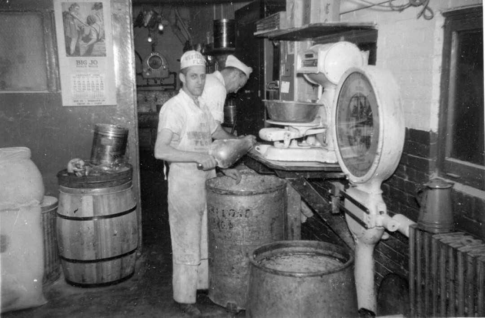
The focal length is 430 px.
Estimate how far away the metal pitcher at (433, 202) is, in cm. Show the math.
Edges: (435, 177), (435, 233)
True size: about 26.0 cm
Size in pixels = 233 - 177 = 56 px
Distance = focal length * true size / size in pixels = 430 * 26.0 / 56 = 199.6 cm
